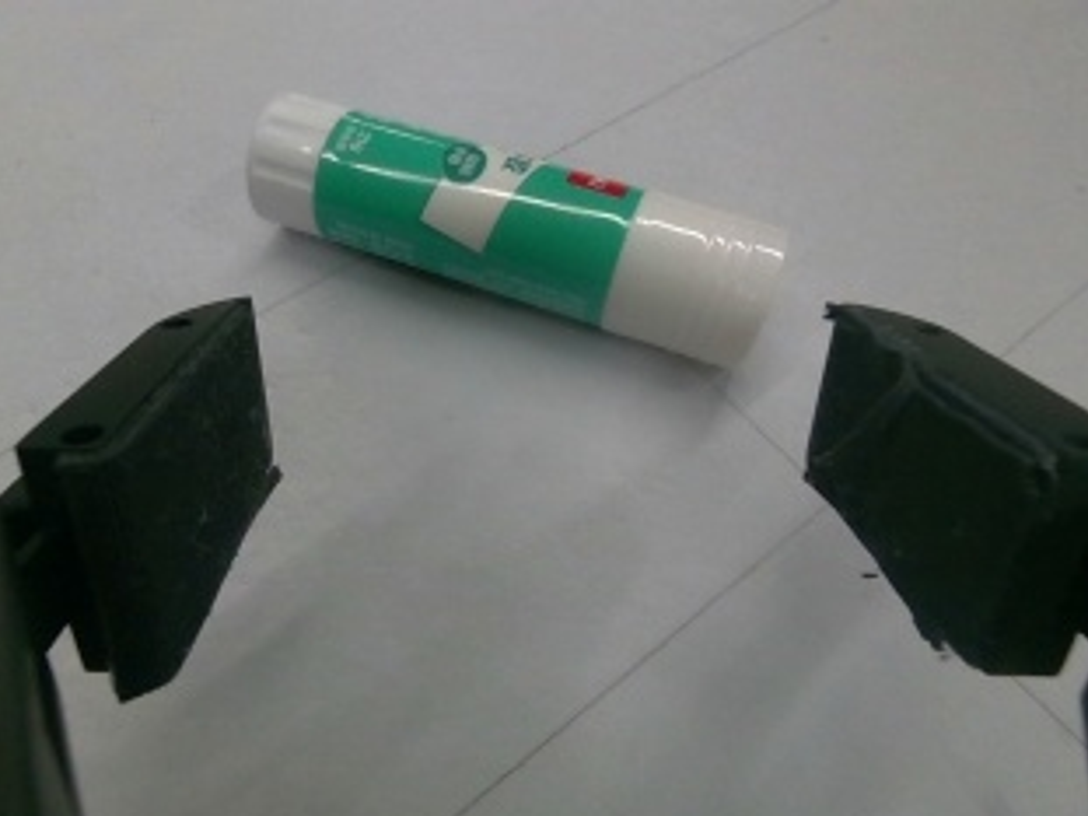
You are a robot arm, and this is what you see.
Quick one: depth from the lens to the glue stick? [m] In camera coordinates, the glue stick has a depth of 0.13m.
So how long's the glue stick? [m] The length of the glue stick is about 0.09m.
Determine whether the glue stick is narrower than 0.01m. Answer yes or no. No
